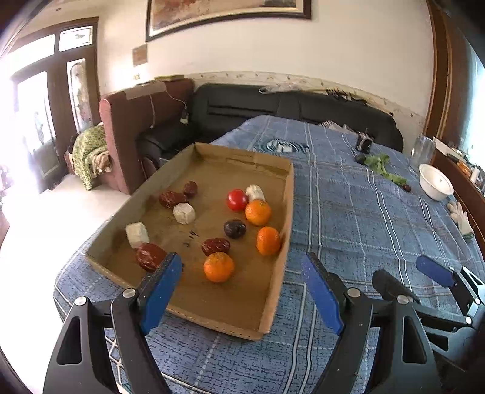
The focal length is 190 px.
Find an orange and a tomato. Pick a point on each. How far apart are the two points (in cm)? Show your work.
Orange: at (219, 267), depth ≈ 17.1 cm
Tomato: at (236, 201), depth ≈ 25.6 cm
Difference in the image plane ≈ 6.5 cm
Depth difference = 25.6 − 17.1 = 8.5 cm
Distance = √(difference in the image plane² + depth difference²) = √(6.5² + 8.5²) = 10.7 cm
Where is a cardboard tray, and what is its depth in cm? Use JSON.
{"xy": [239, 307], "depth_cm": 16.3}
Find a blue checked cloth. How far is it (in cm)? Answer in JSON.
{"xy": [361, 223], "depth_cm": 26.4}
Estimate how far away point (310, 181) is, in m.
0.352
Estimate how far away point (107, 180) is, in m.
1.494
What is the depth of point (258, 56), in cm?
127.3
